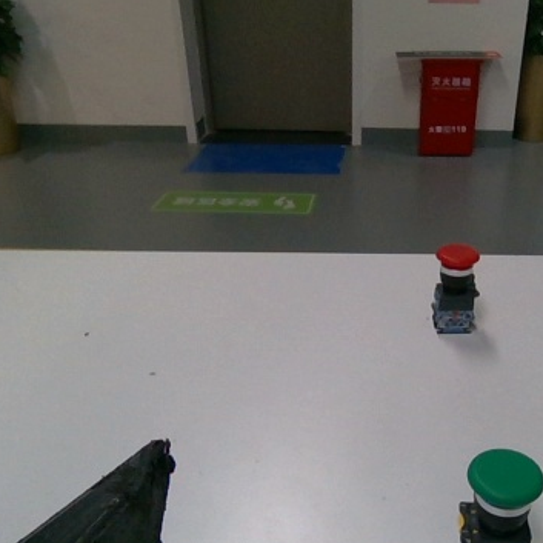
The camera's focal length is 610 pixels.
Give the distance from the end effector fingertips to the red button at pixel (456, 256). 44.4 centimeters
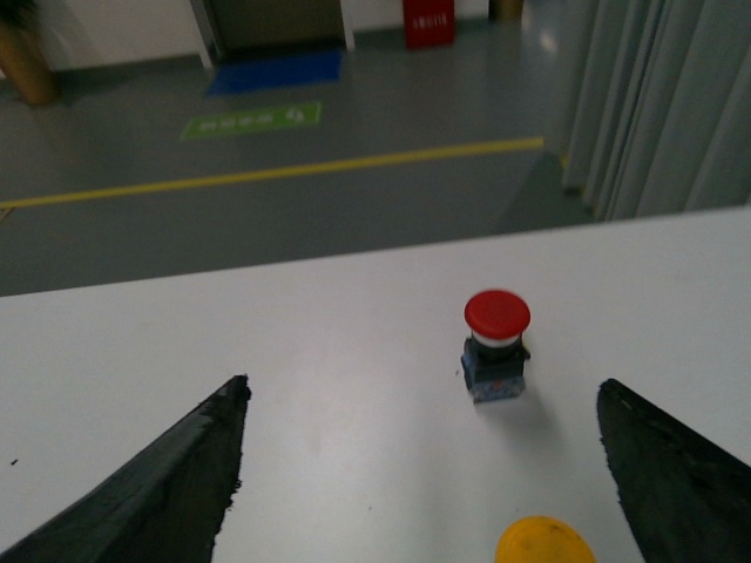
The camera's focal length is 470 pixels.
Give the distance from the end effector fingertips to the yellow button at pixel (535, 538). 13.3 centimeters
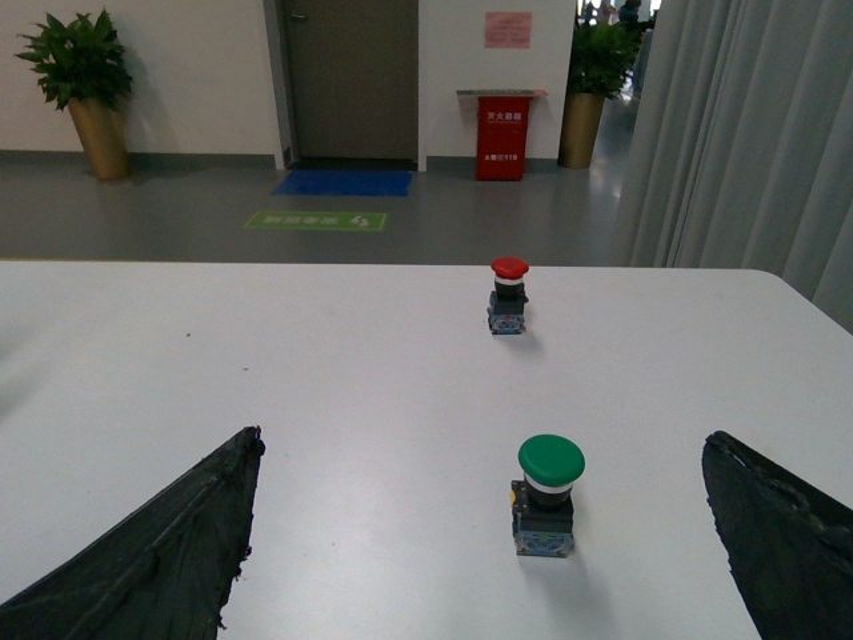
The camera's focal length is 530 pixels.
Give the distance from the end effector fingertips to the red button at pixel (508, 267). 44.4 centimeters
